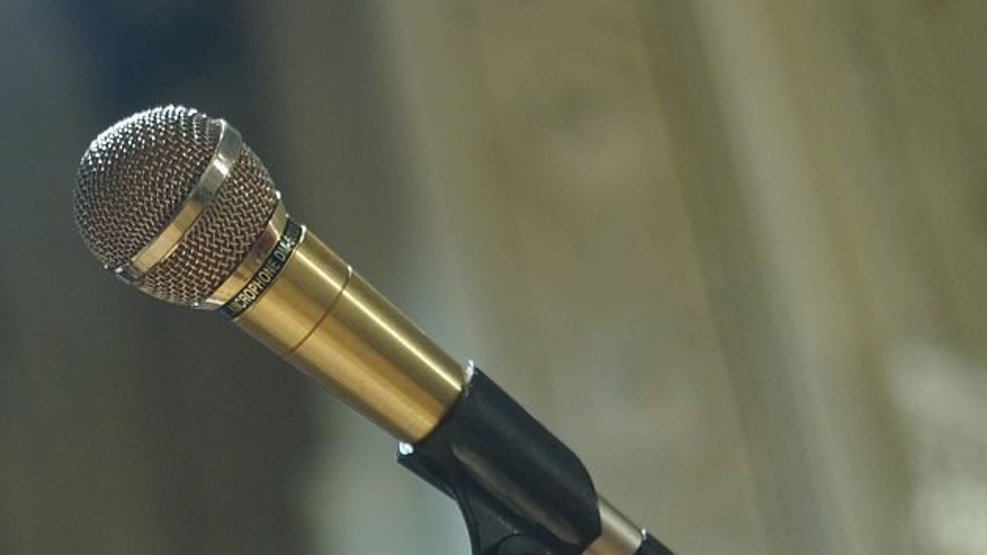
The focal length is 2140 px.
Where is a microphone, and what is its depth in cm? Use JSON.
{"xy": [361, 350], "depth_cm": 52.7}
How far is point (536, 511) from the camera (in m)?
0.550
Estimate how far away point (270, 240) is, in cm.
51.7
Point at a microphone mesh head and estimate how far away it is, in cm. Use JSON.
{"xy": [159, 192], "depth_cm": 52.0}
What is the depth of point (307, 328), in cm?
52.4
